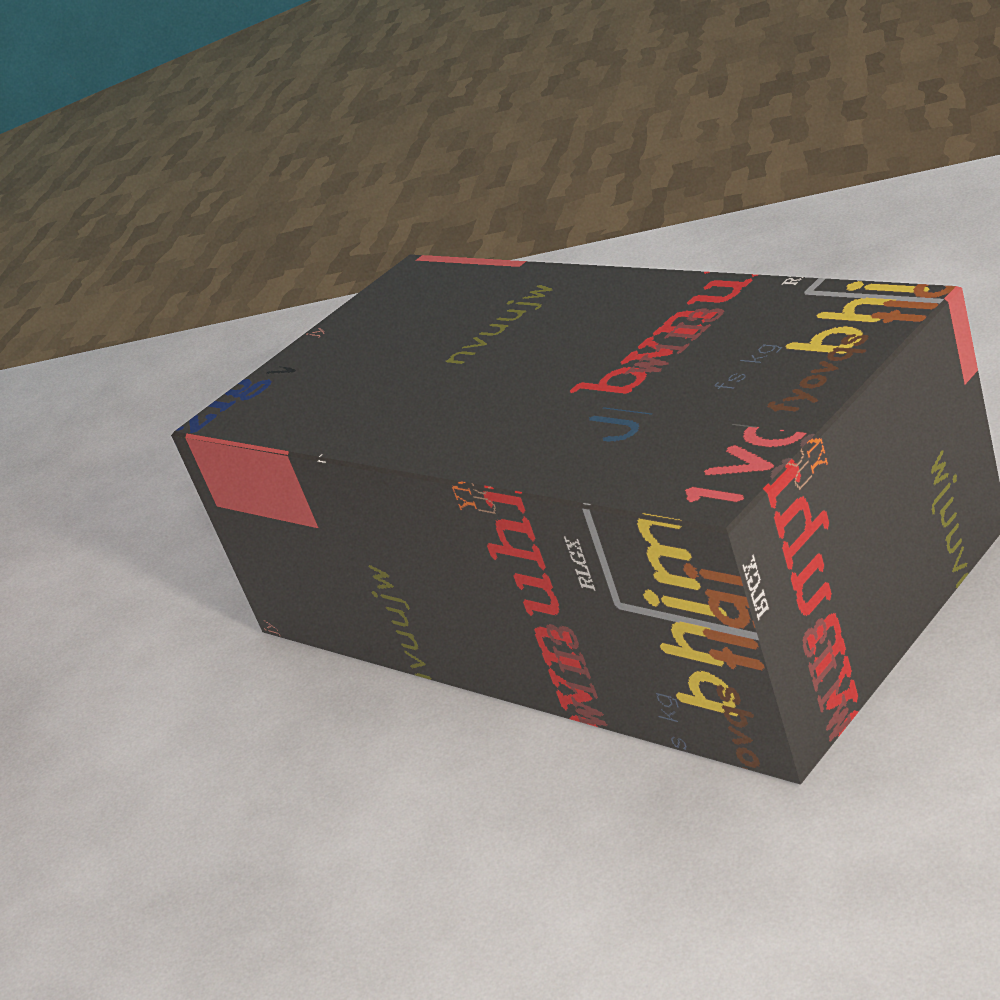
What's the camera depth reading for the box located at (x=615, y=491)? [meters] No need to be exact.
That's 0.35 metres.
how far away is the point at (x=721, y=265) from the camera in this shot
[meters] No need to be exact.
About 0.57 metres.
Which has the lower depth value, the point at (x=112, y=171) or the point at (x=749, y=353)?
It looks like the point at (x=749, y=353) is nearer.
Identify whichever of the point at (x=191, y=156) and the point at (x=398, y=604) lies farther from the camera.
The point at (x=191, y=156) is further away.
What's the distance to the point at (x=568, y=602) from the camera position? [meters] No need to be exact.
I'd say 0.37 metres.
